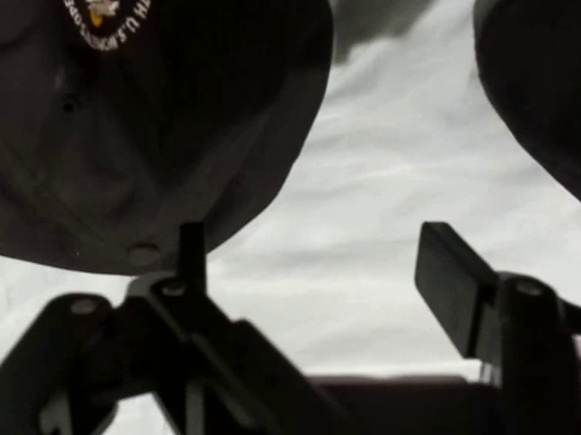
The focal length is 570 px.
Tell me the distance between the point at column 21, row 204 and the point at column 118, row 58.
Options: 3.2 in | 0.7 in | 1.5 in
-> 3.2 in
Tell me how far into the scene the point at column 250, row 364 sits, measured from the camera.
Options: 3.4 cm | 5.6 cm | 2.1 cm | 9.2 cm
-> 9.2 cm
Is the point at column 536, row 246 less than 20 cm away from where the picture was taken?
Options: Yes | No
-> No
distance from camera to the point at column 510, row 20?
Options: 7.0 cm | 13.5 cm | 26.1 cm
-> 26.1 cm
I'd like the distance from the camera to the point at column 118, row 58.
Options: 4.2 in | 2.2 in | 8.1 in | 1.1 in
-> 8.1 in
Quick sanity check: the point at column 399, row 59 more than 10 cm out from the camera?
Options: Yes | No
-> Yes
